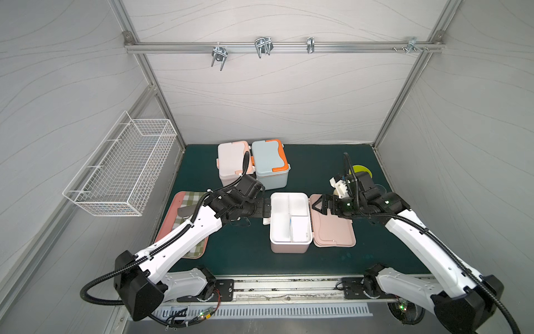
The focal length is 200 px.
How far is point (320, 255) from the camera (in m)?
0.84
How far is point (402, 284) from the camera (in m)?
0.56
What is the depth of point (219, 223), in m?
0.49
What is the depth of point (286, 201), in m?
0.88
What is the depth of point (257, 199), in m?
0.68
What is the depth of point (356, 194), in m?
0.59
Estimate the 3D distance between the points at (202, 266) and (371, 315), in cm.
61.0
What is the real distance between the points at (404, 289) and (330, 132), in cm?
84.4
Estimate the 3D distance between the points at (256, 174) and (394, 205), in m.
0.58
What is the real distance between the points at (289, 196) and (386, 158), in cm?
70.9
